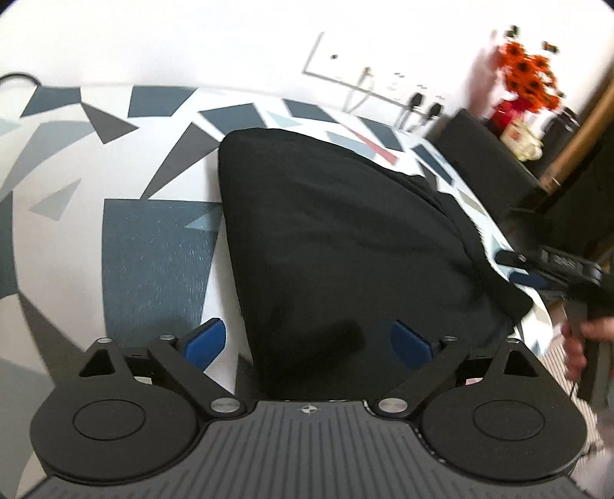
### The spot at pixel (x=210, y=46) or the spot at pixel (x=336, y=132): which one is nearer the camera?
spot at pixel (x=210, y=46)

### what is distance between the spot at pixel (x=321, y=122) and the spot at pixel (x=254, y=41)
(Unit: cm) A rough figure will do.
19

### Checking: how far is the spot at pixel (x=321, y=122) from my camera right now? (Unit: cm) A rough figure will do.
46

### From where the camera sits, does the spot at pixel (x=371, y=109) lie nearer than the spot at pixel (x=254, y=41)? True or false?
false

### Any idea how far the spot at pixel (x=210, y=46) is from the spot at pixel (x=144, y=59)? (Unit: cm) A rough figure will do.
10

